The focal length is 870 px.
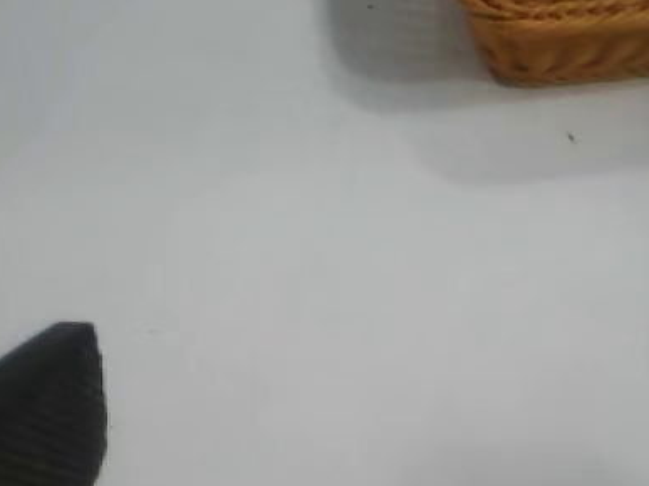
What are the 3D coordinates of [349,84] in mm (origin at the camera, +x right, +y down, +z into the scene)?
(13, -80, 435)

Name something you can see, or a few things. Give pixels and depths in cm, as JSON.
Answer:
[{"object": "wicker", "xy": [529, 29], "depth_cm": 35.8}]

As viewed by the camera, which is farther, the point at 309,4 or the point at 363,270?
the point at 309,4

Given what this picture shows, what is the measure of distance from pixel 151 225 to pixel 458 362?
15.0 centimetres

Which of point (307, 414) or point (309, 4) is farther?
point (309, 4)

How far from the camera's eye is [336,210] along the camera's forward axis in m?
0.393

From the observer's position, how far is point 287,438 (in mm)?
340

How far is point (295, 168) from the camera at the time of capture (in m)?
0.408

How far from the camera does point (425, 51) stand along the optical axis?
0.443m

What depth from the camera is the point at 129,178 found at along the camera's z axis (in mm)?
411

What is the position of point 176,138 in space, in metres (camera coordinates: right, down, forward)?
(-0.070, -0.050, 0.422)

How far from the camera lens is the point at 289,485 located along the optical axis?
0.331 m

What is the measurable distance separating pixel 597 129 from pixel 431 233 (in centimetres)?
10.2

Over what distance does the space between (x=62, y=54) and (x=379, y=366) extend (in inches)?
9.35

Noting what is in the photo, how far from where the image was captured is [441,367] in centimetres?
35.0

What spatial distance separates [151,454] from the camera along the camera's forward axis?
34.0 cm

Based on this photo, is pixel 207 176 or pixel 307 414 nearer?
pixel 307 414

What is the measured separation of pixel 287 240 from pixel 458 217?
77 millimetres
